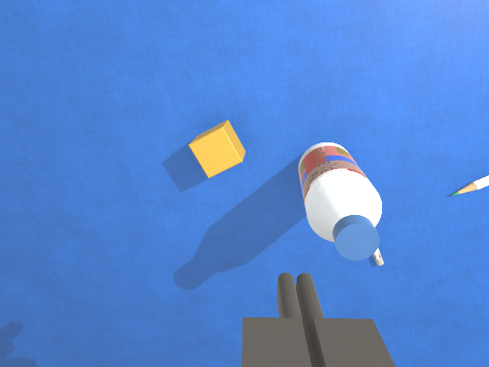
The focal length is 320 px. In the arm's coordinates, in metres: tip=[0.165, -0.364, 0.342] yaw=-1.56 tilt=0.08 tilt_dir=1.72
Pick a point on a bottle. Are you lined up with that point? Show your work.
Bottle: at (340, 200)
Going straight down, the gripper lands at: (280, 122)
Error right in the picture ≈ 0.046 m
Error up in the picture ≈ -0.032 m
Picture right, in the arm's axes = (cos(yaw), sin(yaw)) = (cos(-1.56), sin(-1.56)) = (0.011, -1.000)
Picture up, in the arm's axes = (-sin(yaw), cos(yaw)) = (1.000, 0.011)
Move = error right * picture right + error up * picture up = 0.046 * (0.011, -1.000) + (-0.032) * (1.000, 0.011) = (-0.031, -0.046) m
Goal = tip + move = (0.165, -0.364) + (-0.031, -0.046) = (0.134, -0.410) m
Distance to move = sqrt((-0.031)^2 + (-0.046)^2) = 0.055 m
Lined up (within 0.02 m)? 0.055 >= 0.02, so no
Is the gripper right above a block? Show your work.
Block: at (218, 149)
Going straight down, the gripper lands at: (280, 122)
Error right in the picture ≈ -0.063 m
Error up in the picture ≈ -0.021 m
Picture right, in the arm's axes = (cos(yaw), sin(yaw)) = (cos(-1.56), sin(-1.56)) = (0.011, -1.000)
Picture up, in the arm's axes = (-sin(yaw), cos(yaw)) = (1.000, 0.011)
Move = error right * picture right + error up * picture up = -0.063 * (0.011, -1.000) + (-0.021) * (1.000, 0.011) = (-0.022, 0.063) m
Goal = tip + move = (0.165, -0.364) + (-0.022, 0.063) = (0.143, -0.301) m
Distance to move = sqrt((-0.022)^2 + 0.063^2) = 0.067 m
Lined up (within 0.02 m)? 0.067 >= 0.02, so no
